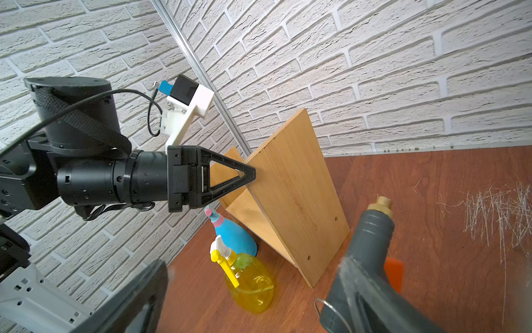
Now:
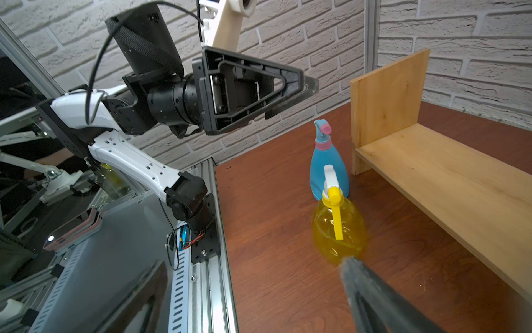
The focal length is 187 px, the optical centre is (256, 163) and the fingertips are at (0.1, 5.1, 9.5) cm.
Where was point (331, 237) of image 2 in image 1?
[254, 291]
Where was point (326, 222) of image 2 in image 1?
[240, 279]
